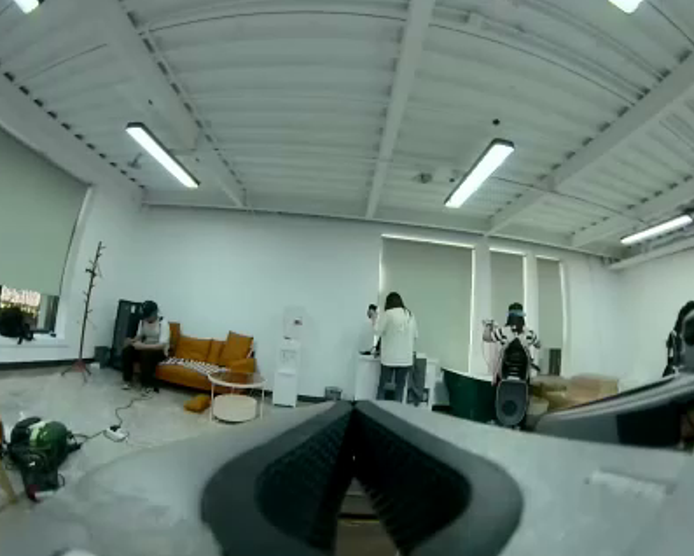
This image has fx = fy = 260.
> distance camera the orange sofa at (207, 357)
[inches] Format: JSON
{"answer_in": 120.8}
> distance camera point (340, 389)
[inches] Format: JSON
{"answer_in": 125.0}
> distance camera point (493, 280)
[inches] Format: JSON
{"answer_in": 142.6}
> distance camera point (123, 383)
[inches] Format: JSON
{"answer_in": 93.6}
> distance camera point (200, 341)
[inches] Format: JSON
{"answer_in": 122.8}
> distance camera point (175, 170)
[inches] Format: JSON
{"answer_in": 85.6}
